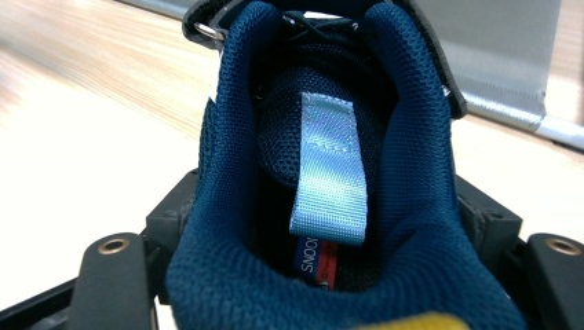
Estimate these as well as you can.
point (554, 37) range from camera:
22.5 cm.
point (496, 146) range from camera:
17.3 cm.
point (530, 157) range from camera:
16.8 cm.
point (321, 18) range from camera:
8.7 cm.
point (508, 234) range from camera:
7.2 cm.
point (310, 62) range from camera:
9.1 cm.
